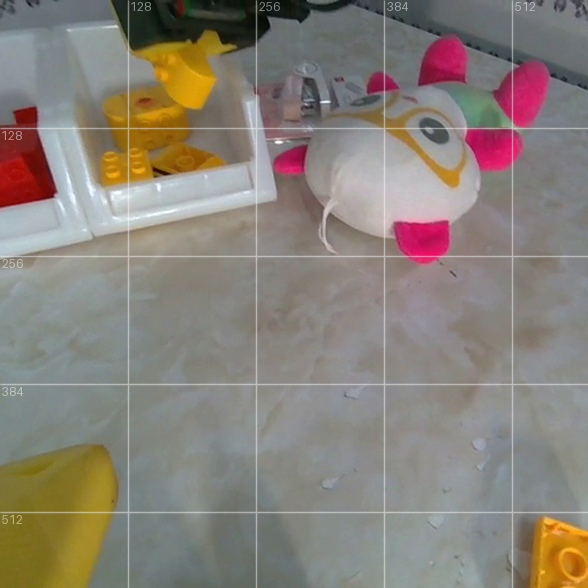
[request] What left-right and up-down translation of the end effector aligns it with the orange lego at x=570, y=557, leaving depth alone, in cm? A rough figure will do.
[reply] 10 cm right and 13 cm down
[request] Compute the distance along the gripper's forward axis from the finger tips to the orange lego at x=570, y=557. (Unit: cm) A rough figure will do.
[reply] 7 cm
